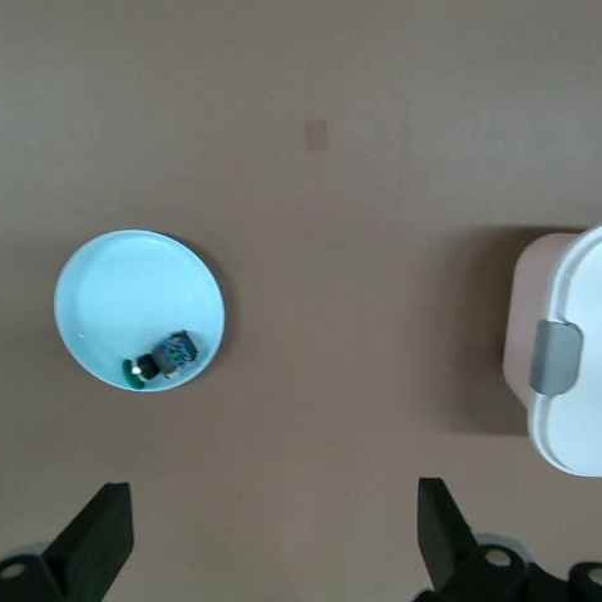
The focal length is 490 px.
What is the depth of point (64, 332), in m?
0.54
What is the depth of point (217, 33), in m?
0.49
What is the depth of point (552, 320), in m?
0.42
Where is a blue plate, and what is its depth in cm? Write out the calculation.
Location: (133, 287)
Opposite edges: (54, 311), (223, 311)
Apparent size = 223 − 54 = 169 px
Actual size ≈ 18.7 cm
Distance from the camera = focal length × actual size ÷ apparent size = 490 × 18.7 ÷ 169 = 54.2 cm
